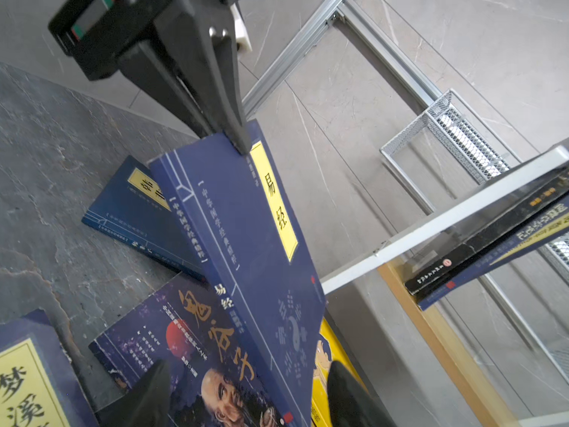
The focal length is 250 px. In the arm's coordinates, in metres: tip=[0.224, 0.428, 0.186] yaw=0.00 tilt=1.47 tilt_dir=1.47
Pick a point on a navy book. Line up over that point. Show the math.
Navy book: at (221, 187)
Where the gripper would land: below the picture
Error right in the picture ≈ -0.036 m
Error up in the picture ≈ 0.076 m
Picture right, in the arm's axes = (cos(yaw), sin(yaw)) = (cos(0.00), sin(0.00)) = (1.000, 0.000)
Picture up, in the arm's axes = (-sin(yaw), cos(yaw)) = (0.000, 1.000)
Move = error right × picture right + error up × picture up = -0.036 × (1.000, 0.000) + 0.076 × (0.000, 1.000) = (-0.036, 0.076) m
New position = tip + move = (0.224, 0.428) + (-0.036, 0.076) = (0.188, 0.504) m
Length of the move = √((-0.036)² + 0.076²) = 0.084 m
Lined up before moving (within 0.02 m)? 0.084 ≥ 0.02, so no
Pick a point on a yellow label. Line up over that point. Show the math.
Yellow label: at (17, 401)
Where the gripper would land: below the picture
Error right in the picture ≈ -0.052 m
Error up in the picture ≈ 0.017 m
Picture right, in the arm's axes = (cos(yaw), sin(yaw)) = (cos(0.00), sin(0.00)) = (1.000, 0.000)
Picture up, in the arm's axes = (-sin(yaw), cos(yaw)) = (0.000, 1.000)
Move = error right × picture right + error up × picture up = -0.052 × (1.000, 0.000) + 0.017 × (0.000, 1.000) = (-0.052, 0.017) m
New position = tip + move = (0.224, 0.428) + (-0.052, 0.017) = (0.172, 0.445) m
Length of the move = √((-0.052)² + 0.017²) = 0.055 m
Lined up before moving (within 0.02 m)? 0.055 ≥ 0.02, so no
